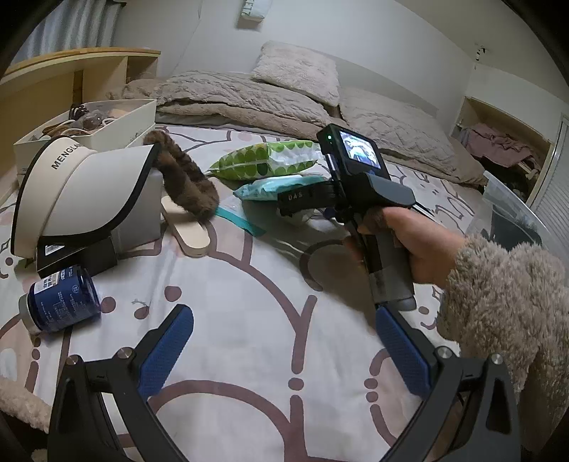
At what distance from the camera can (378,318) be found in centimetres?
10.5

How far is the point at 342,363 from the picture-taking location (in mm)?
180

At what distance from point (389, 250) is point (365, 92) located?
104.8 centimetres

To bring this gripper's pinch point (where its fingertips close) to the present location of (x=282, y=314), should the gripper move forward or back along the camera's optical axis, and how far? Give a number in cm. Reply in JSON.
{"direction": "forward", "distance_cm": 8.1}

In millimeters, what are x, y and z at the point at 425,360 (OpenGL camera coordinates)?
(54, -44, -61)

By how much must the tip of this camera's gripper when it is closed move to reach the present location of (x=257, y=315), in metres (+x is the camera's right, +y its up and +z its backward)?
(-0.024, -0.035, -0.075)

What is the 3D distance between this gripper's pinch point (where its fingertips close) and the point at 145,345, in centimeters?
8.3

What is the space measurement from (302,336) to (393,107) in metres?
1.109

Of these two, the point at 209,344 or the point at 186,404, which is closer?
the point at 186,404

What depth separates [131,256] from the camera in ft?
0.707

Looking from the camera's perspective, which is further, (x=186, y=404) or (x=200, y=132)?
(x=200, y=132)

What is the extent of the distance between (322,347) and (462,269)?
0.481 ft

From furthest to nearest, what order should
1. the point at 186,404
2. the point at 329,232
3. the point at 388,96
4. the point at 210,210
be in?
the point at 388,96 > the point at 329,232 > the point at 210,210 > the point at 186,404

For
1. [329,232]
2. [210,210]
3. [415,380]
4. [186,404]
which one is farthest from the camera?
[329,232]

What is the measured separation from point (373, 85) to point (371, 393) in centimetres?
135.7

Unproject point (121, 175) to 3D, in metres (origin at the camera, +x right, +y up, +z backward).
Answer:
(-0.156, 0.066, -0.162)

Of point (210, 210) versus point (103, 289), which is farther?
point (210, 210)

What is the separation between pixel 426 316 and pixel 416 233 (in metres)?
0.152

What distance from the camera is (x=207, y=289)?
0.702ft

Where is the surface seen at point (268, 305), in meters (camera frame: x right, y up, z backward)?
(-0.014, -0.063, -0.217)

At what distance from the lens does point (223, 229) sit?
0.294 meters

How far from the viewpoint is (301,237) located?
0.312 meters

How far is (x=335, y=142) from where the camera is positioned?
0.696 feet

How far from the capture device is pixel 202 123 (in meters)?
0.621

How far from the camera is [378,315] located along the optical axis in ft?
0.343

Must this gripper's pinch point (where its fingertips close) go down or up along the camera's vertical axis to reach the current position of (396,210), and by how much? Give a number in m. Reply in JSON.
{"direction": "up", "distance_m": 0.065}

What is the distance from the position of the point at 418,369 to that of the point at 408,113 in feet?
3.937
